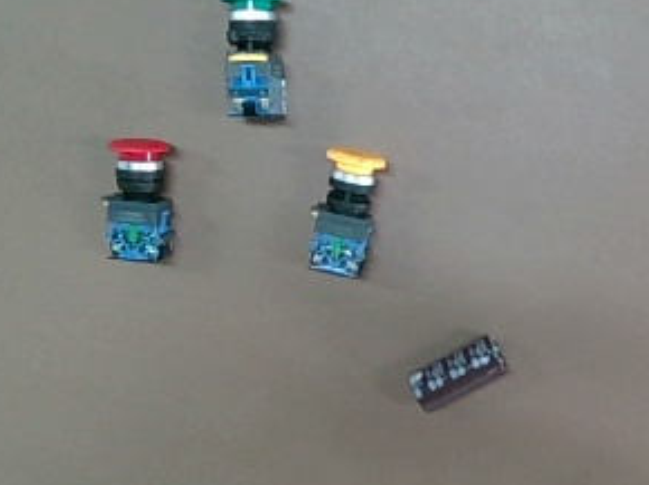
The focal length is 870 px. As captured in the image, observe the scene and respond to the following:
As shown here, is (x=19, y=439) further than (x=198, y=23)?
Yes

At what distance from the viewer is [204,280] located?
2.011 ft

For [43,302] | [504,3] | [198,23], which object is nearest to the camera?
[504,3]

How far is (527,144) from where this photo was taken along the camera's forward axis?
55.9 centimetres

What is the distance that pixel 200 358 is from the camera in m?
0.62

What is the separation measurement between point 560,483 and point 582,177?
0.704 ft

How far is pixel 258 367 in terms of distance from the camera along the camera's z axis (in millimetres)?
614

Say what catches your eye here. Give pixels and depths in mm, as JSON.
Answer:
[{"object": "green button", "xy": [254, 41], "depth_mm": 563}]

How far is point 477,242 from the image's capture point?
22.57 inches

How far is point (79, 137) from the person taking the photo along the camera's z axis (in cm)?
61.7

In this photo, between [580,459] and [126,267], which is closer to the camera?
[580,459]

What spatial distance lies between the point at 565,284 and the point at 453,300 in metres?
0.08

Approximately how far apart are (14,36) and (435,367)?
1.160 ft

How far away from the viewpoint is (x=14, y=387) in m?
0.65

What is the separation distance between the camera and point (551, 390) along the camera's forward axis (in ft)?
1.89

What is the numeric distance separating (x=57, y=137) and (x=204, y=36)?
122 mm

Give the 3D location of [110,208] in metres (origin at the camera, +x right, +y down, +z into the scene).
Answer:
(-0.135, -0.021, 0.590)

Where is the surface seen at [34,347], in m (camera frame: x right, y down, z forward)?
(-0.199, 0.074, 0.643)
